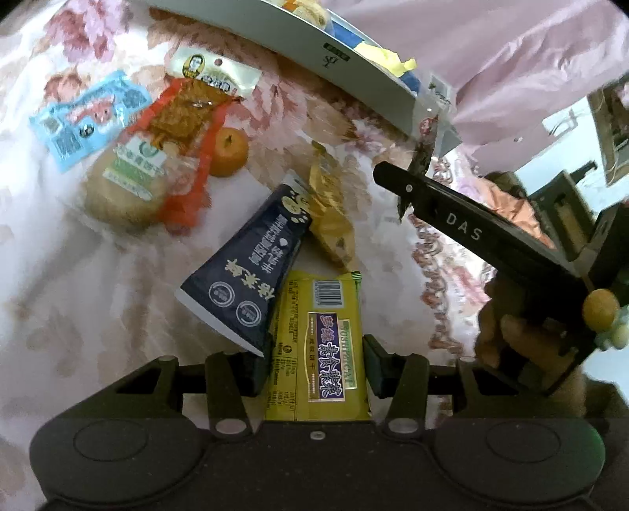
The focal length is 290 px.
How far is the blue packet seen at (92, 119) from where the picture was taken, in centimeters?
About 13.2 centimeters

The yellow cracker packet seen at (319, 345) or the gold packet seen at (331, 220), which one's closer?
The yellow cracker packet

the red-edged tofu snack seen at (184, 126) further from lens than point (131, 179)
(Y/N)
Y

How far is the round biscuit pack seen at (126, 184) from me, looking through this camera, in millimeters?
About 122 millimeters

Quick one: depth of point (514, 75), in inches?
About 17.9 inches

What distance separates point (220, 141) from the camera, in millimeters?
About 177 millimeters

